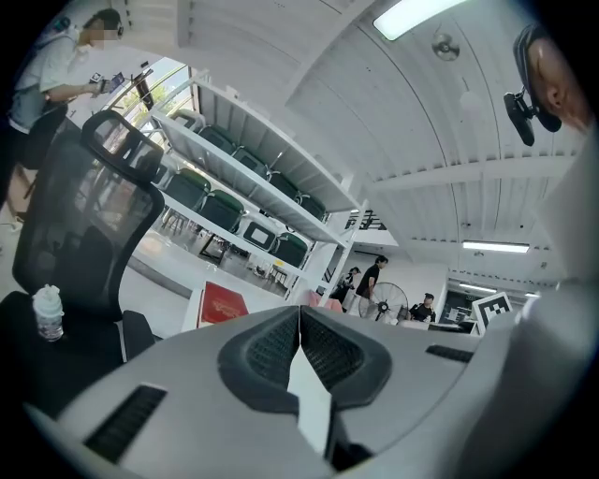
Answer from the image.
What distance is pixel (x=221, y=166) from the camera at in m?
Answer:
Approximately 1.04 m.
So how far away from us is pixel (x=291, y=130) in this picture in m?
Answer:
Approximately 1.67 m.
Ranking pixel (x=313, y=234) and pixel (x=283, y=262) by distance from the camera, which comes out farther?
Answer:
Pixel (x=313, y=234).
Guess how far pixel (x=402, y=221) is from the lens. Report lengths in m.
Answer:
Approximately 2.89 m.
Camera distance of pixel (x=328, y=127) in m?
Answer:
Approximately 1.77 m.
